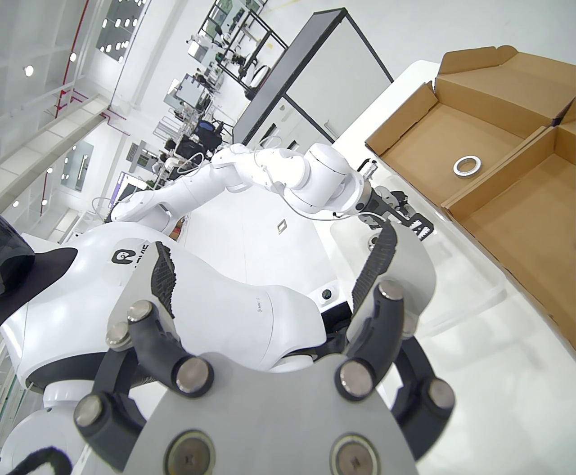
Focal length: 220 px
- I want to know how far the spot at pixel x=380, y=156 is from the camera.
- 63.6 centimeters
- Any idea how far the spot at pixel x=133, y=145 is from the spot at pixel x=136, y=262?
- 592.5 centimeters
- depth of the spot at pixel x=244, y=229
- 289.2 centimeters
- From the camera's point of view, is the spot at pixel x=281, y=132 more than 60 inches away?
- No
